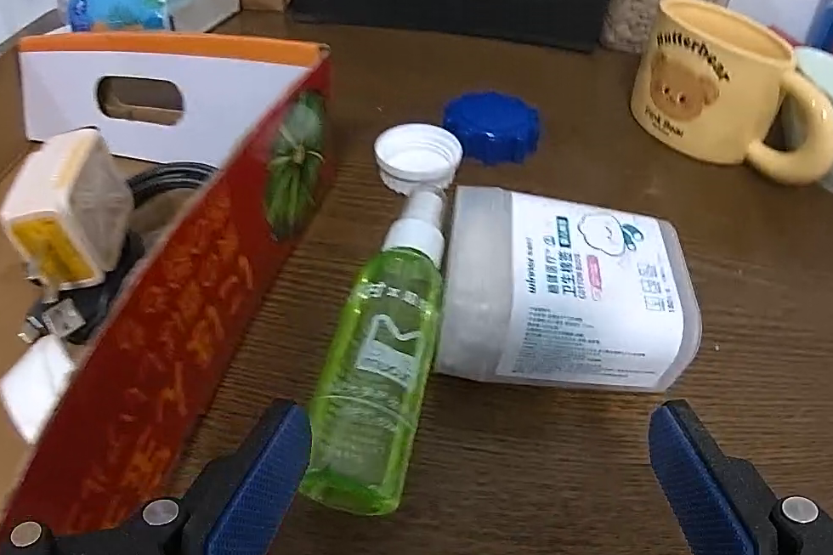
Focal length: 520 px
Of the Butterbear mug and the green spray bottle, the lower depth value goes to the green spray bottle.
The width of the green spray bottle is 3.0 centimeters.
In this image, the depth of the white cap at pixel column 415, row 155 is roughly 23.7 centimeters.
